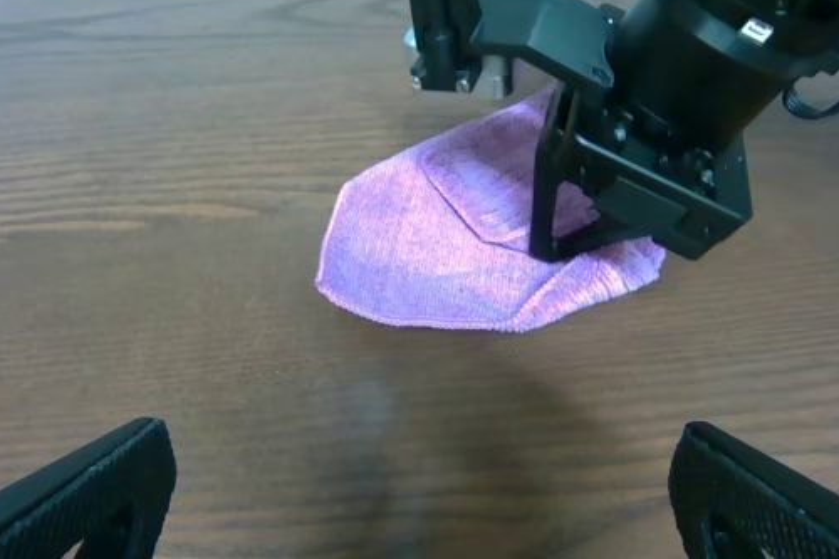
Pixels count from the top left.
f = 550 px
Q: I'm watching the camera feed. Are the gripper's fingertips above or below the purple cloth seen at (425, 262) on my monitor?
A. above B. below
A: B. below
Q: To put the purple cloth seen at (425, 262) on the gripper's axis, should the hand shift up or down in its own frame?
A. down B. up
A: A. down
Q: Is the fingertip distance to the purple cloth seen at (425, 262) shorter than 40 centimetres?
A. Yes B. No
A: A. Yes
